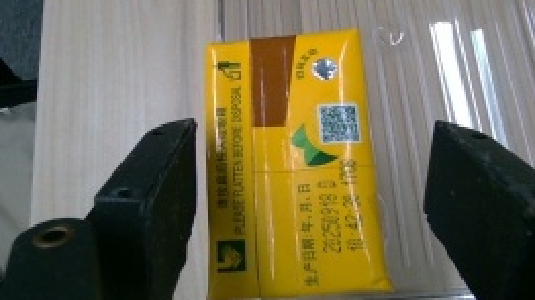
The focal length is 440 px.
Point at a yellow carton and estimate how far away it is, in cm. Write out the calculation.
Pixel: (295, 215)
Edge pixels: (273, 37), (300, 295)
Apparent size = sqrt((300 - 273)**2 + (295 - 37)**2) = 259 px
Actual size ~ 6.1 cm
Distance = focal length * actual size / apparent size = 440 * 6.1 / 259 = 10.4 cm
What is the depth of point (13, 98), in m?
0.45
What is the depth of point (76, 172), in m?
0.23
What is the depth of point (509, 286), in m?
0.07
